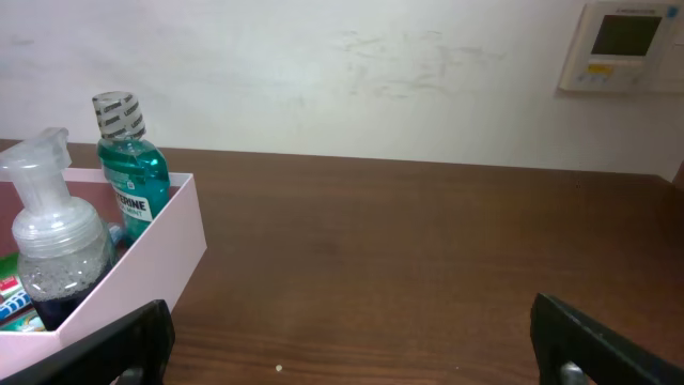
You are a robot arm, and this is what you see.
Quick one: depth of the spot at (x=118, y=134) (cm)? 28.8cm
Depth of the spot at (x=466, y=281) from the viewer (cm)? 35.9cm
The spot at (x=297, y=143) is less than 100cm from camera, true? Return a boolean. true
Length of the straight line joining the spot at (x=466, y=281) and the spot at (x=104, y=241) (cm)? 32.6cm
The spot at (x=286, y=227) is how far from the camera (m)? 0.430m
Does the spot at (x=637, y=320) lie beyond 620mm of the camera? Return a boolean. false
